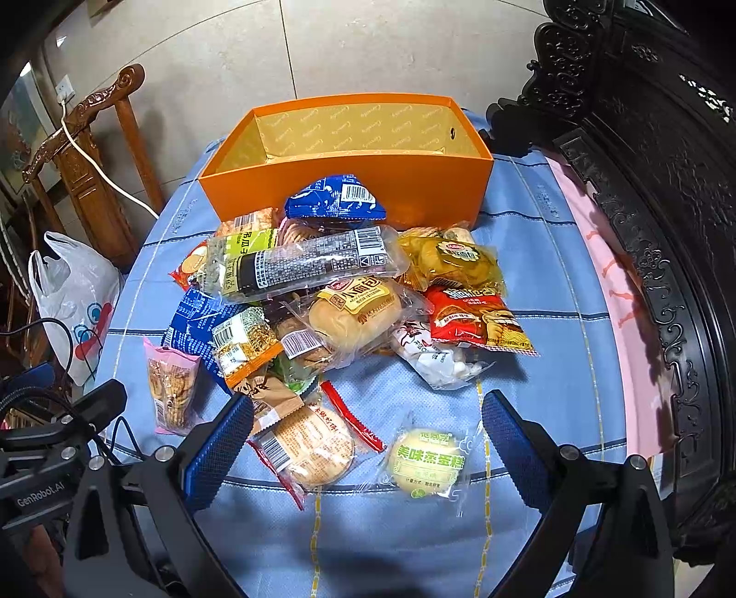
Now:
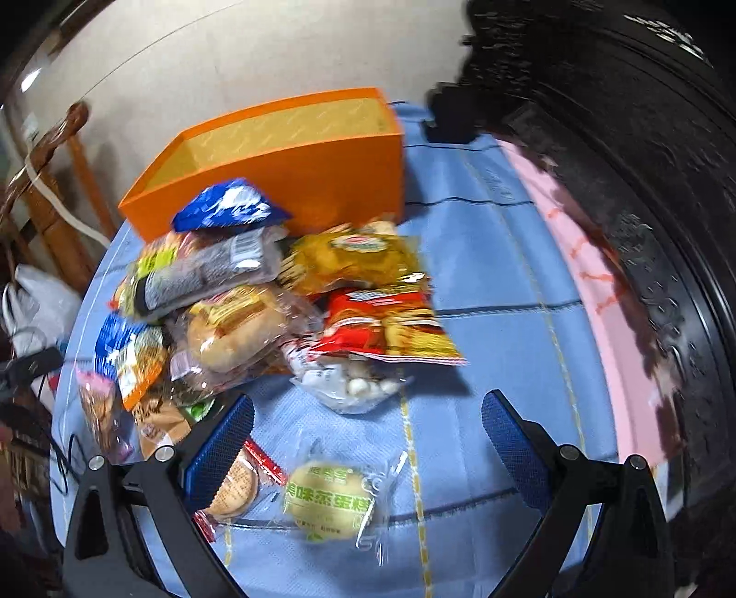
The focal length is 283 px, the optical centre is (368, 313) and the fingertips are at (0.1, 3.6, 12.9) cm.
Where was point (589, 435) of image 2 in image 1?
[606, 423]
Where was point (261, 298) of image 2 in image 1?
[390, 290]
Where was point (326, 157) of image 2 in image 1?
[425, 167]
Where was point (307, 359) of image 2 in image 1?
[422, 343]
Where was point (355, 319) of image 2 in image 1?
[461, 315]
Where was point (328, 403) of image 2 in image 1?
[431, 381]
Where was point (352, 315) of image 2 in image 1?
[457, 311]
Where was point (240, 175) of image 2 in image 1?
[349, 171]
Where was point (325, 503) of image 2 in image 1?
[431, 462]
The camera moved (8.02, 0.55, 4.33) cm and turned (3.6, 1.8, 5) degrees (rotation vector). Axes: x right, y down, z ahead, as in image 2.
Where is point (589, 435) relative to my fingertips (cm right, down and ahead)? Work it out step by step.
Match in image 1: (606, 423)
Lens distortion: too large to triangulate
Estimated depth: about 18.1 cm
Right of the camera: about 20.1 cm
Down from the camera: about 11.1 cm
From the fingertips = (right, down, depth) - fingertips = (20.1, 11.1, 18.1) - (0.1, 3.6, 12.9) = (20.0, 7.5, 5.2) cm
Is that point where the fingertips would close? no
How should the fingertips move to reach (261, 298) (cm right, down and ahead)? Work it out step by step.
Match in image 1: (390, 290)
Lens distortion: small
Without the rotation = (390, 290) rotated by (-3.6, -1.8, -5) degrees = (380, 306)
Disparity in x = 380 - 261 = 119 px
Pixels from centre = 380 - 368 = 12 px
Depth = (focal length * move right - pixels from centre * move ahead) / disparity = (283 * 8.02 - 12 * 4.33) / 119 = (2269.66 - 51.96) / 119 = 2217.7 / 119 = 18.6 cm
Right of the camera: about -7.4 cm
Down from the camera: about -1.1 cm
From the fingertips = (right, down, depth) - fingertips = (-7.4, -1.1, 18.6) - (0.1, 3.6, 12.9) = (-7.5, -4.7, 5.7) cm
Is that point where the fingertips would close? no
